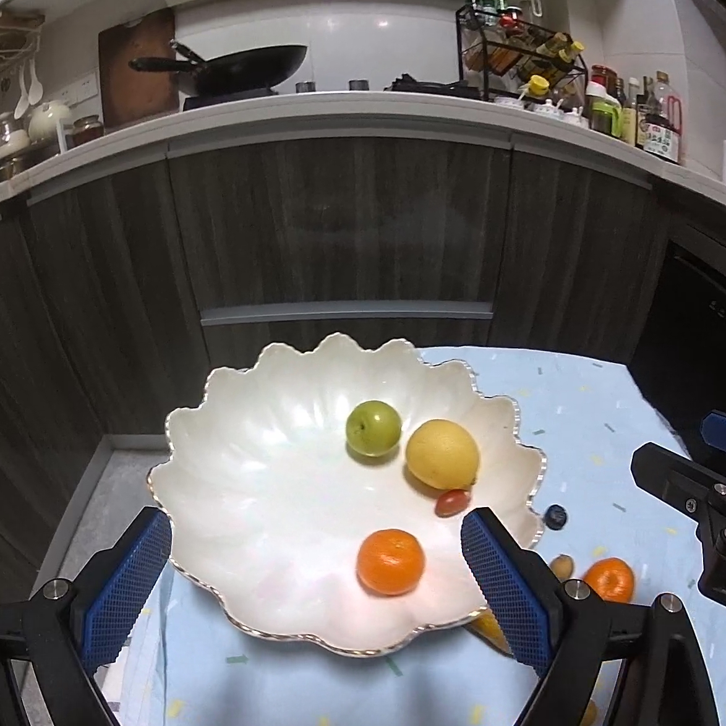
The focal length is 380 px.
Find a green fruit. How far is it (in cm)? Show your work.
Position in the image: (373, 428)
Endpoints: (372, 458), (374, 400)
Apparent size = sqrt((374 - 372)^2 + (458 - 400)^2) = 58 px
Physical size: about 4.8 cm
Distance from the camera = focal length * physical size / apparent size = 380 * 4.8 / 58 = 31.4 cm
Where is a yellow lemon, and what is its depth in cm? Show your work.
Position in the image: (442, 452)
Endpoints: (442, 419), (442, 491)
Apparent size = 491 - 419 = 72 px
Physical size: about 5.6 cm
Distance from the camera = focal length * physical size / apparent size = 380 * 5.6 / 72 = 29.6 cm
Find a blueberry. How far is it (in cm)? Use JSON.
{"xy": [556, 516], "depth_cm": 26.2}
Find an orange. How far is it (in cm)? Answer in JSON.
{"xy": [390, 562], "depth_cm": 22.0}
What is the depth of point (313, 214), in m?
0.59
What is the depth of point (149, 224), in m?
0.59
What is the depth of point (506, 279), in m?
0.64
